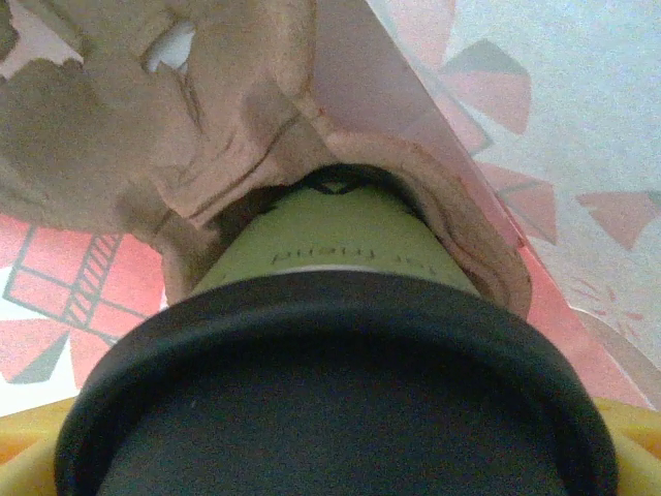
**Question:** Measured from the camera, is the point at (451, 48) farther than the point at (264, 335)? Answer yes or no.
**Answer:** yes

**Question:** Could you estimate how far the point at (431, 104) is from the camera, in centimetres?
**Answer:** 13.9

**Question:** The point at (222, 56) is less than 6.4 cm from camera, true? Answer yes or no.
**Answer:** no

**Question:** Is the point at (467, 79) more distant from the camera than 30 cm? Answer yes or no.
**Answer:** no

**Question:** Checking: how far is the point at (285, 68) from my camera right now, in centimetres?
**Answer:** 11.7

